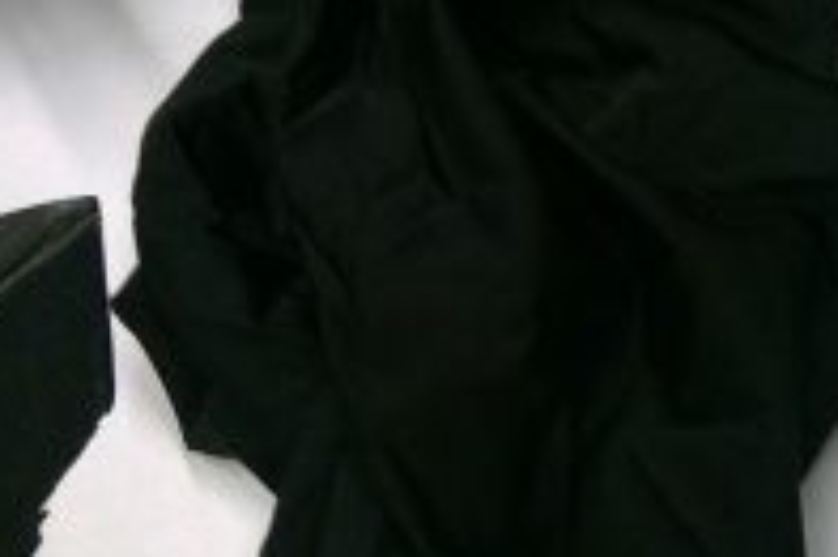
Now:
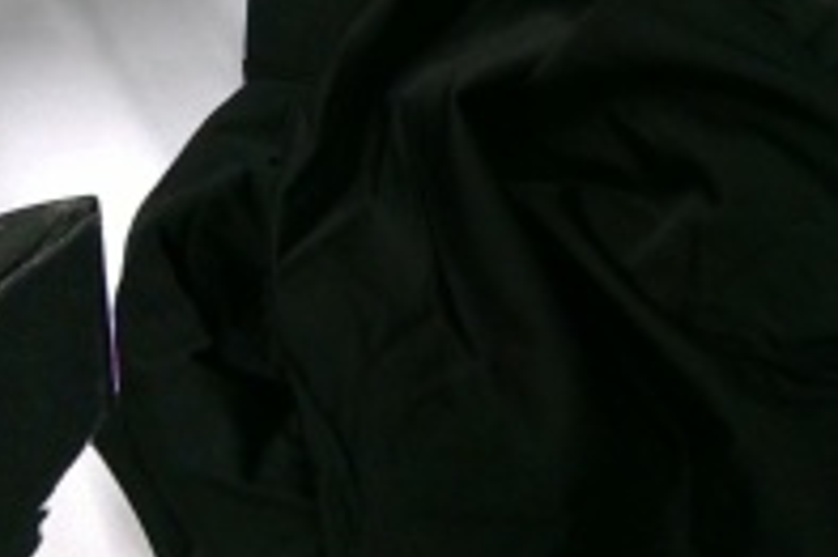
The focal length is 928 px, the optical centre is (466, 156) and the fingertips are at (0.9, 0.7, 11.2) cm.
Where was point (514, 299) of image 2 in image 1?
[488, 149]
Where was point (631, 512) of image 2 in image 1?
[592, 328]
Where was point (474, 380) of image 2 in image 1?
[454, 217]
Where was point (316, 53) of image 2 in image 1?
out of view
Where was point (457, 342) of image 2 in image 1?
[439, 191]
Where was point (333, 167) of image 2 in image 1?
[329, 57]
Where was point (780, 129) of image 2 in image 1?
[716, 14]
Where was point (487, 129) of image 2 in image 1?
[464, 14]
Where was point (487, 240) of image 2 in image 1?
[464, 102]
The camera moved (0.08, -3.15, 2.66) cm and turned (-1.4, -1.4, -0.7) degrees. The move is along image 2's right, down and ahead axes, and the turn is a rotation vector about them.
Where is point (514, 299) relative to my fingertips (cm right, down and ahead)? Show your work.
In image 1: (488, 149)
Lens distortion: small
Without the rotation = (488, 149) rotated by (1.4, 1.4, 0.7) degrees = (511, 127)
Parallax in y = 127 − 299 = -172 px
Pixels from centre = 127 − 156 = -29 px
Depth = (focal length × move down − pixels from centre × move ahead) / parallax = (928 × (-3.15) − (-29) × 2.66) / (-172) = (-2923.2 − (-77.14)) / (-172) = -2846.06 / (-172) = 16.5 cm
Right of the camera = (x − centre x) × depth / focal length = (514 − 466) × 16.5 / 928 = 0.9 cm
Down from the camera = (y − centre y) × depth / focal length = (299 − 156) × 16.5 / 928 = 2.5 cm
From the fingertips = (right, down, depth) − fingertips = (0.9, 2.5, 16.5) − (0.9, 0.7, 11.2) = (0.0, 1.8, 5.3) cm
Between the fingers? no
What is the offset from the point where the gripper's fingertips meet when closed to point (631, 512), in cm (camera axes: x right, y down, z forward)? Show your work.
In image 1: (592, 328)
Lens distortion: small
Without the rotation = (592, 328) rotated by (1.4, 1.4, 0.7) degrees = (613, 307)
Parallax in y = 307 − 512 = -205 px
Pixels from centre = 307 − 156 = 151 px
Depth = (focal length × move down − pixels from centre × move ahead) / parallax = (928 × (-3.15) − 151 × 2.66) / (-205) = (-2923.2 − 401.66) / (-205) = -3324.86 / (-205) = 16.2 cm
Right of the camera = (x − centre x) × depth / focal length = (631 − 466) × 16.2 / 928 = 2.9 cm
Down from the camera = (y − centre y) × depth / focal length = (512 − 156) × 16.2 / 928 = 6.2 cm
From the fingertips = (right, down, depth) − fingertips = (2.9, 6.2, 16.2) − (0.9, 0.7, 11.2) = (2.0, 5.5, 5.0) cm
Between the fingers? no
